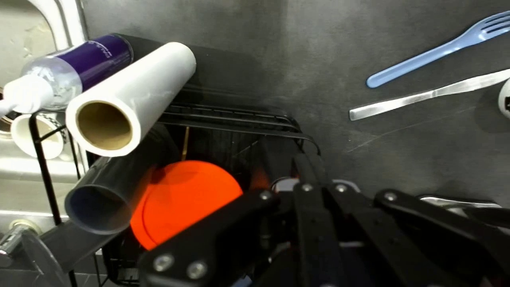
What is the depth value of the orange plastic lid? 15.8 inches.
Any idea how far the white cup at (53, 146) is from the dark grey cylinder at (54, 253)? The distance is about 10.1 inches.
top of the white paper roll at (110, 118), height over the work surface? It reaches 8.4 inches.
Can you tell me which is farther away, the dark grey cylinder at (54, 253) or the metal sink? The metal sink lies farther out.
